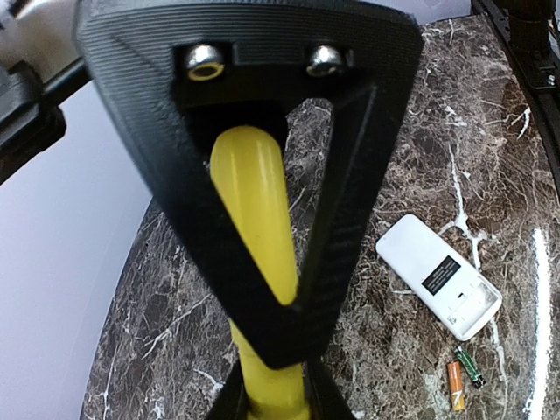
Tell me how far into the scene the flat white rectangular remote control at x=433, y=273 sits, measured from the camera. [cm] 23.9 cm
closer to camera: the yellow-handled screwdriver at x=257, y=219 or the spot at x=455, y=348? the yellow-handled screwdriver at x=257, y=219
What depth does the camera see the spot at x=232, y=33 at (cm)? 4.0 cm
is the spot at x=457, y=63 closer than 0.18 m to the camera no
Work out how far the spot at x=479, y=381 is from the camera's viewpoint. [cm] 17.7 cm
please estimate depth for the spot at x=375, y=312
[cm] 26.8 cm
